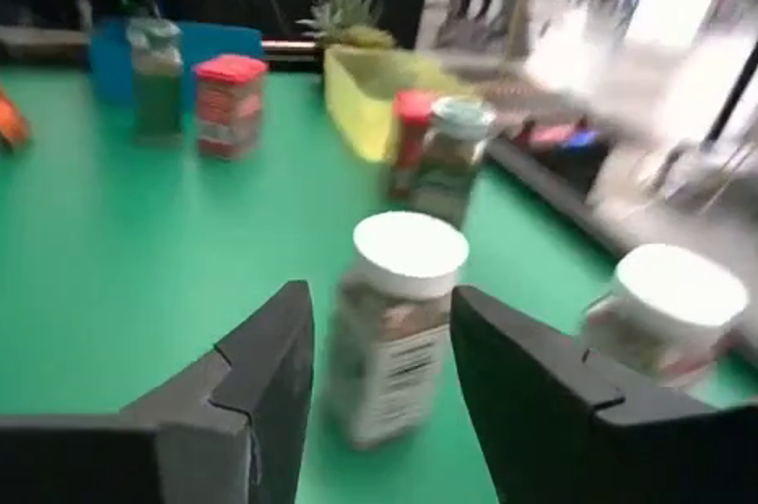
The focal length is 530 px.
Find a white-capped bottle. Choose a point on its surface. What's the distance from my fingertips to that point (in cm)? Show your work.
Where the fingertips would meet: pixel (385, 304), depth ≈ 10.9 cm
White-capped bottle: pixel (400, 324), depth ≈ 21.1 cm
Ahead = object depth − fingertip depth = 21.1 − 10.9 = 10.2 cm
Right of the fingertips ≈ 1.6 cm
Down from the fingertips ≈ 2.5 cm
Total distance = √(ahead² + right² + down²) = √(10.2² + 1.6² + 2.5²) = 10.6 cm
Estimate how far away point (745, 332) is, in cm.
34.2
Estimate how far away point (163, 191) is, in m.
0.436
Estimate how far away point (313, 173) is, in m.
0.495
